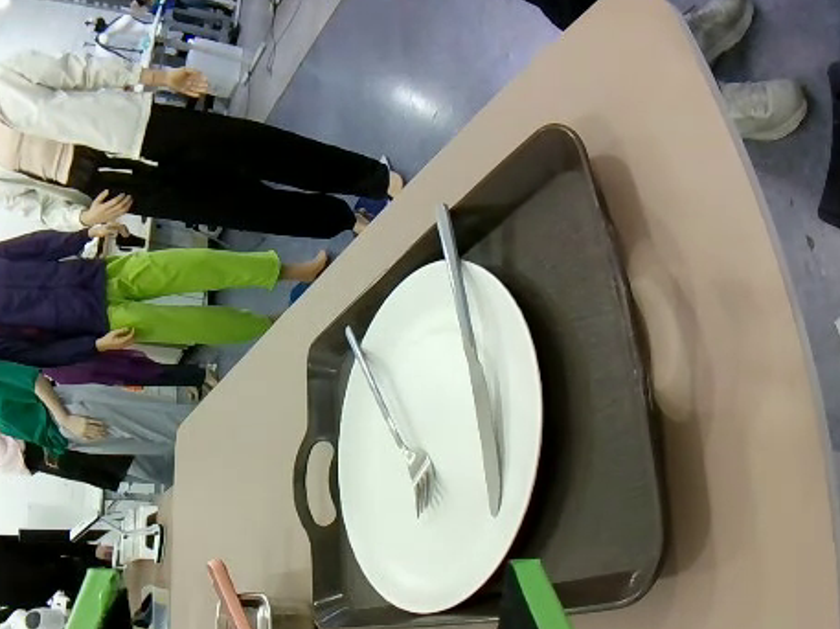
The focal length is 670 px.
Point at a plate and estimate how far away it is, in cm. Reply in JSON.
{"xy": [425, 561], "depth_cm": 47.0}
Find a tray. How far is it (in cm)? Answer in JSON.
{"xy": [535, 225], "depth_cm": 42.4}
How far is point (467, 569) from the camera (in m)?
0.422
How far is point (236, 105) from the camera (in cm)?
441.2
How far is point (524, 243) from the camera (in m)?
0.434
